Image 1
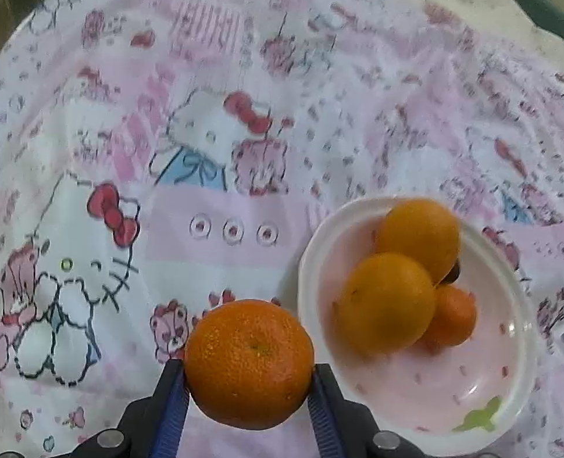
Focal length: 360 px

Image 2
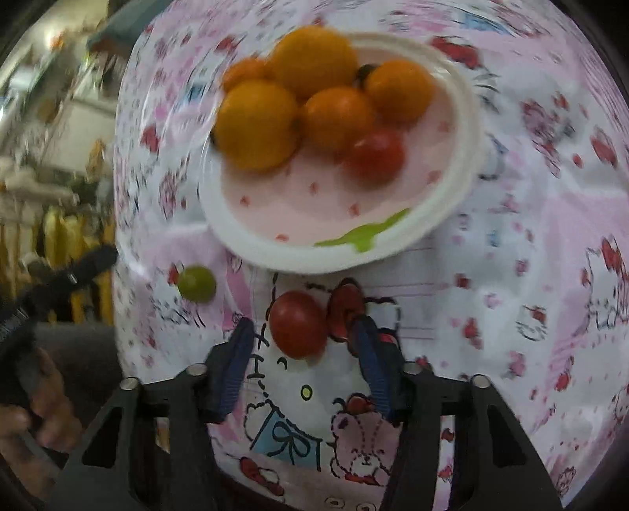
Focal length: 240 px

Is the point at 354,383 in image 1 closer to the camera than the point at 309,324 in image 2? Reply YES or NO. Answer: NO
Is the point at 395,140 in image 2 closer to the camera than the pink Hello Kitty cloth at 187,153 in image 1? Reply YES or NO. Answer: YES
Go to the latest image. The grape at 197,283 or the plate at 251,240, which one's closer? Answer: the plate
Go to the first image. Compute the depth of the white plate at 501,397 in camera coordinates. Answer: 0.199m
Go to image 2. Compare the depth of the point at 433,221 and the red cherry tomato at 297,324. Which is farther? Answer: the red cherry tomato at 297,324
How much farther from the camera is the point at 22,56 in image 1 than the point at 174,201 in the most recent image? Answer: 0.048m
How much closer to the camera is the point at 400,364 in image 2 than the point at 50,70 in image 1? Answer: 0.203m
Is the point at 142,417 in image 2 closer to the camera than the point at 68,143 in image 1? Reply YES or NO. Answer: YES
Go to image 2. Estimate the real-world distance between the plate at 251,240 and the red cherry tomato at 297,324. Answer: 0.055m
